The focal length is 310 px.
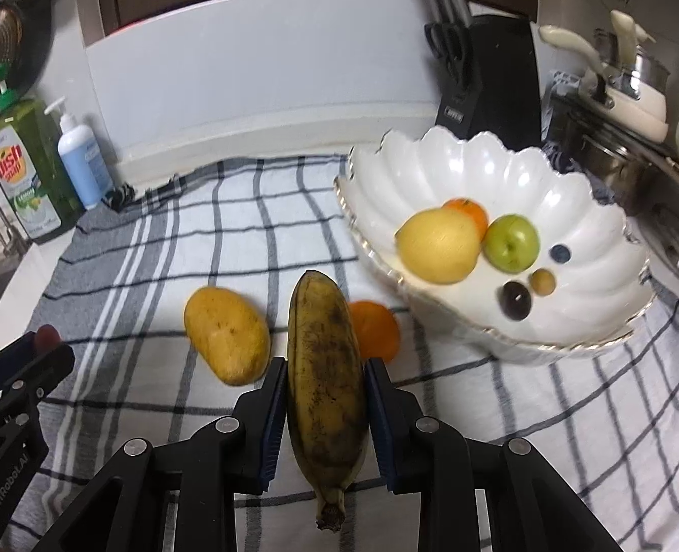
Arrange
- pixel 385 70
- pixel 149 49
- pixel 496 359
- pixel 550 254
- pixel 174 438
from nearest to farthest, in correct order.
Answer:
1. pixel 174 438
2. pixel 496 359
3. pixel 550 254
4. pixel 149 49
5. pixel 385 70

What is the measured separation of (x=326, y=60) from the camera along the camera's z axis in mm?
366

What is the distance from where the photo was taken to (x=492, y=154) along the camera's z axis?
31.3 cm

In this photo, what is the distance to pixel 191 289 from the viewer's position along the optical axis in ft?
0.825

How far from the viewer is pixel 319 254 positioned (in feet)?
0.912

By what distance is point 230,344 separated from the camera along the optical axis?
178 mm

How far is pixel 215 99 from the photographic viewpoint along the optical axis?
0.373 metres

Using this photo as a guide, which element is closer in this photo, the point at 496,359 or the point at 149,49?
the point at 496,359

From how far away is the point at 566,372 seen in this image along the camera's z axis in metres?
0.184

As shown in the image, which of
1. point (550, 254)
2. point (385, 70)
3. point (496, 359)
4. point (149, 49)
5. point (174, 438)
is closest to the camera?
point (174, 438)

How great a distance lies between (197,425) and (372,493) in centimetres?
11.5

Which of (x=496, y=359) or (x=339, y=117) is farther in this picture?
(x=339, y=117)

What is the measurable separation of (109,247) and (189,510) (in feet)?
1.188

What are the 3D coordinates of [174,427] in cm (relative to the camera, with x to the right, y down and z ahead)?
(-10.7, 9.8, 16.6)

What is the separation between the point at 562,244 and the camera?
0.253m

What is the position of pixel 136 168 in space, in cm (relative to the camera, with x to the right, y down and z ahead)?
(-31.6, -17.2, 39.5)

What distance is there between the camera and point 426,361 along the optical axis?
201 millimetres

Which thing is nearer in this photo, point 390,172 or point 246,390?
point 246,390

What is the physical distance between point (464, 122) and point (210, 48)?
357 mm

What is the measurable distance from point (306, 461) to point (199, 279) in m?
0.215

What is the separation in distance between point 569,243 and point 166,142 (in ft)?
1.794

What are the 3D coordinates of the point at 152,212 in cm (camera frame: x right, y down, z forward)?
(-23.6, -8.3, 34.1)

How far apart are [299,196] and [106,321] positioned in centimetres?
24.4
